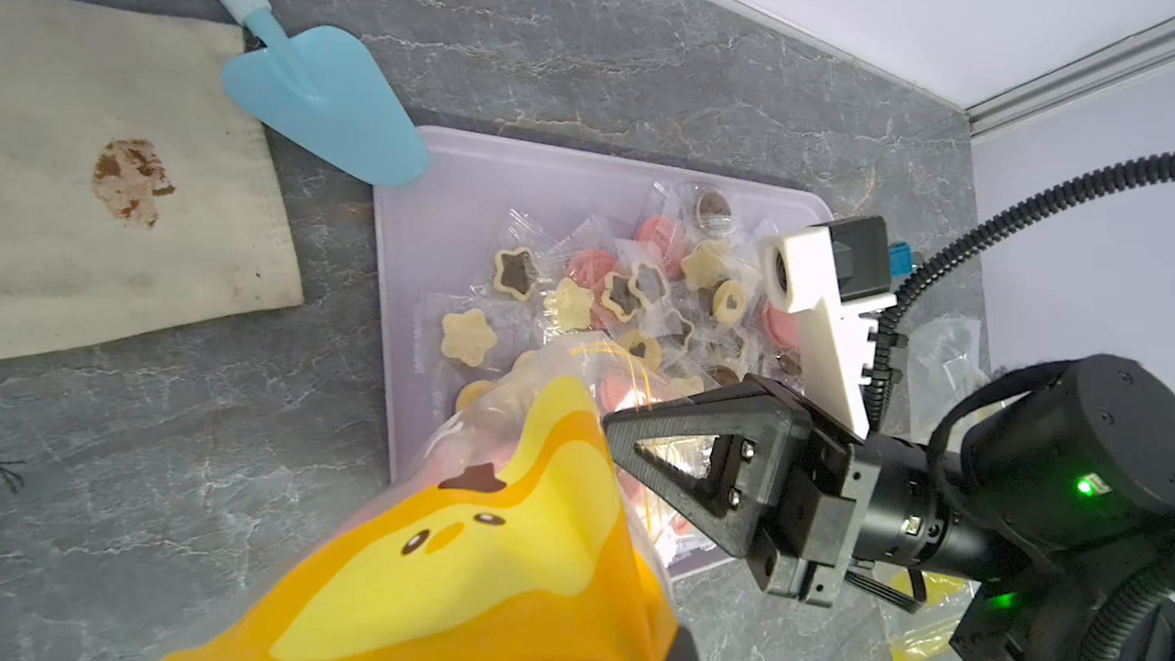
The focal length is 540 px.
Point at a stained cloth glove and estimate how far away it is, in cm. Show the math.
Pixel: (40, 177)
Opposite edges: (89, 5), (89, 344)
Apparent size = 344 - 5 = 339 px
Actual size ~ 13.5 cm
Depth = focal length * actual size / apparent size = 540 * 13.5 / 339 = 21.5 cm
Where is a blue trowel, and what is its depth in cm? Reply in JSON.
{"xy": [324, 99], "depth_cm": 27.3}
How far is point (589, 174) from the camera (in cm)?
35.7
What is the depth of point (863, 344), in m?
0.23
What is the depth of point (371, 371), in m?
0.28
